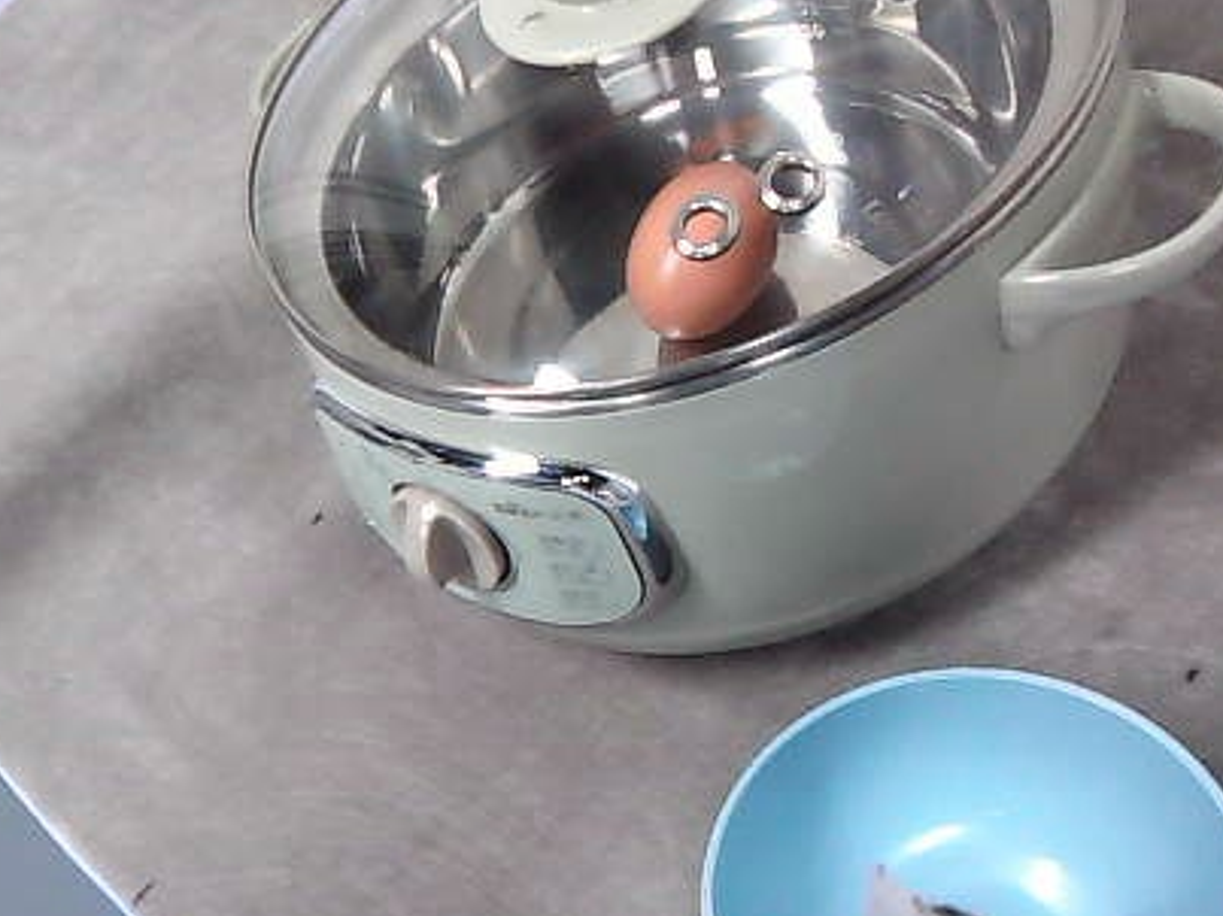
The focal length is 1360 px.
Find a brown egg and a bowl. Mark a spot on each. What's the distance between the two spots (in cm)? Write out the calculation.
Brown egg: pixel (687, 298), depth ≈ 40.8 cm
Bowl: pixel (1012, 793), depth ≈ 35.5 cm
Offset in the image plane ≈ 16.0 cm
Depth offset = 40.8 - 35.5 = 5.3 cm
Straight-line distance = √(offset in the image plane² + depth offset²) = √(16.0² + 5.3²) = 16.9 cm
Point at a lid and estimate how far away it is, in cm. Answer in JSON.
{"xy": [453, 186], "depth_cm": 46.5}
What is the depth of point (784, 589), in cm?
37.7
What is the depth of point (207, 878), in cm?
46.2
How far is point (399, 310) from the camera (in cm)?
43.9
